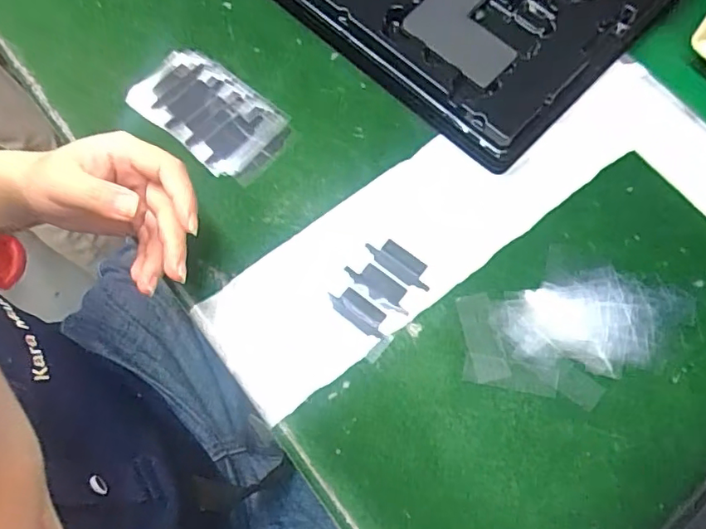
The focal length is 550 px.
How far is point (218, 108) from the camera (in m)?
0.392
